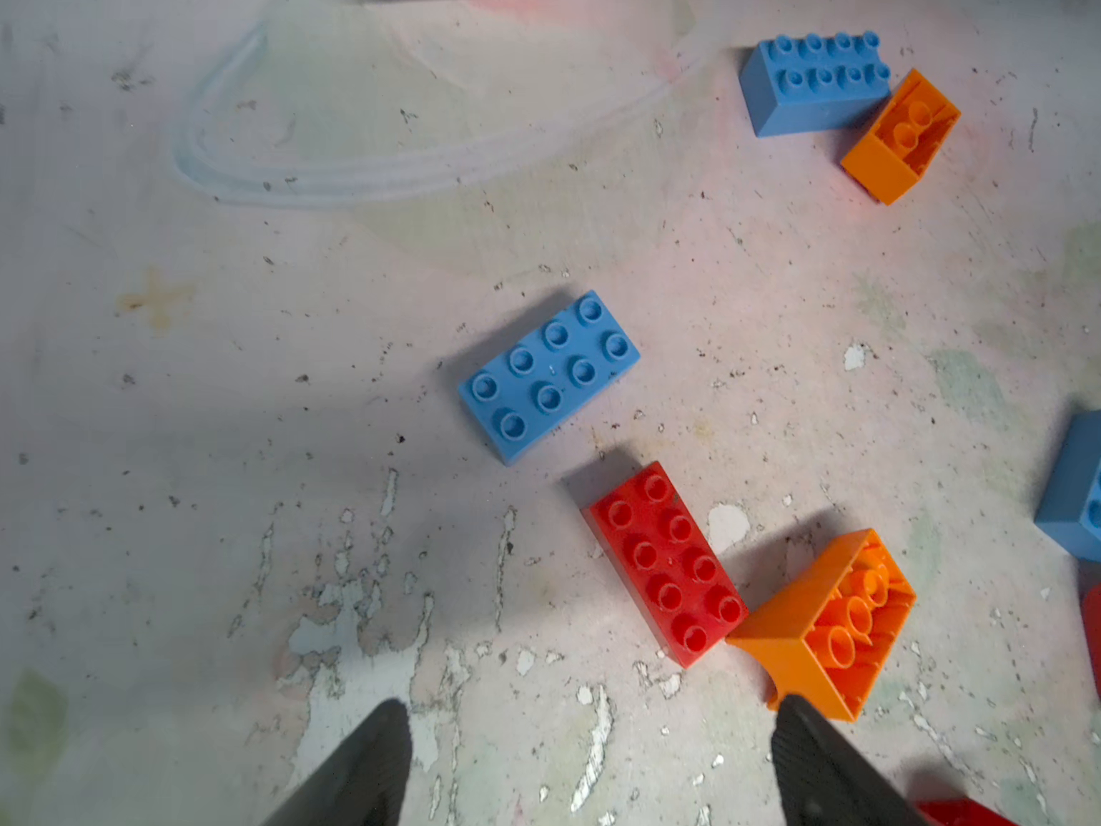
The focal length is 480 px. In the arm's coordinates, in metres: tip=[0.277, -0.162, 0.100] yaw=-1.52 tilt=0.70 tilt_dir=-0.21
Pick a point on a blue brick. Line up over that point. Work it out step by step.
Blue brick: at (547, 379)
Going straight down, the gripper lands at: (541, 626)
Error right in the picture ≈ -0.002 m
Error up in the picture ≈ 0.083 m
Picture right, in the arm's axes = (cos(yaw), sin(yaw)) = (cos(-1.52), sin(-1.52)) = (0.051, -0.999)
Picture up, in the arm's axes = (-sin(yaw), cos(yaw)) = (0.999, 0.051)
Move = error right × picture right + error up × picture up = -0.002 × (0.051, -0.999) + 0.083 × (0.999, 0.051) = (0.083, 0.006) m
New position = tip + move = (0.277, -0.162) + (0.083, 0.006) = (0.360, -0.156) m
Length of the move = √(0.083² + 0.006²) = 0.083 m
Lined up already (within 0.02 m)? 0.083 ≥ 0.02, so no
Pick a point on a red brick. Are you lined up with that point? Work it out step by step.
Red brick: at (668, 565)
Going straight down, the gripper lands at: (541, 626)
Error right in the picture ≈ 0.043 m
Error up in the picture ≈ 0.021 m
Picture right, in the arm's axes = (cos(yaw), sin(yaw)) = (cos(-1.52), sin(-1.52)) = (0.051, -0.999)
Picture up, in the arm's axes = (-sin(yaw), cos(yaw)) = (0.999, 0.051)
Move = error right × picture right + error up × picture up = 0.043 × (0.051, -0.999) + 0.021 × (0.999, 0.051) = (0.023, -0.042) m
New position = tip + move = (0.277, -0.162) + (0.023, -0.042) = (0.300, -0.204) m
Length of the move = √(0.023² + (-0.042)²) = 0.048 m
Lined up (within 0.02 m)? 0.048 ≥ 0.02, so no
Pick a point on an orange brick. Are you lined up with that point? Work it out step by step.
Orange brick: at (831, 627)
Going straight down, the gripper lands at: (541, 626)
Error right in the picture ≈ 0.100 m
Error up in the picture ≈ 0.000 m
Picture right, in the arm's axes = (cos(yaw), sin(yaw)) = (cos(-1.52), sin(-1.52)) = (0.051, -0.999)
Picture up, in the arm's axes = (-sin(yaw), cos(yaw)) = (0.999, 0.051)
Move = error right × picture right + error up × picture up = 0.100 × (0.051, -0.999) + 0.000 × (0.999, 0.051) = (0.005, -0.100) m
New position = tip + move = (0.277, -0.162) + (0.005, -0.100) = (0.282, -0.262) m
Length of the move = √(0.005² + (-0.100)²) = 0.100 m
Lined up (within 0.02 m)? 0.100 ≥ 0.02, so no
